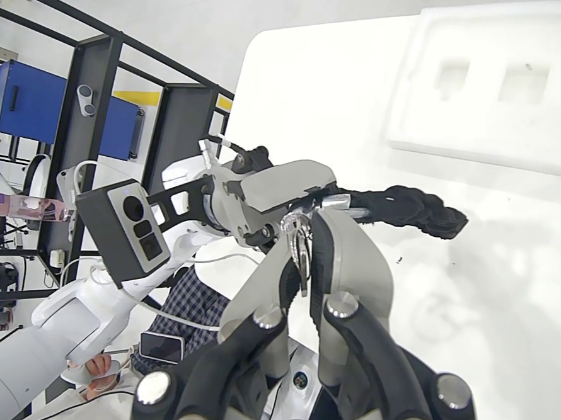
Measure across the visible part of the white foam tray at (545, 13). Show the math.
Actual size ≈ 20.9 cm
Edges: (522, 169), (551, 2)
Apparent size = sqrt((551 - 522)^2 + (169 - 2)^2) = 169 px
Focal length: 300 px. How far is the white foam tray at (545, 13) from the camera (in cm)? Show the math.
Depth = focal length * actual size / apparent size = 300 * 20.9 / 169 = 37.1 cm
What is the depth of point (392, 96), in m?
0.484
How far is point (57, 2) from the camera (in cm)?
65.8
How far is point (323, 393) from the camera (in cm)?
80.1
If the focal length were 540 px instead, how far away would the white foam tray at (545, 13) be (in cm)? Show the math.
Depth = focal length * actual size / apparent size = 540 * 20.9 / 169 = 66.8 cm
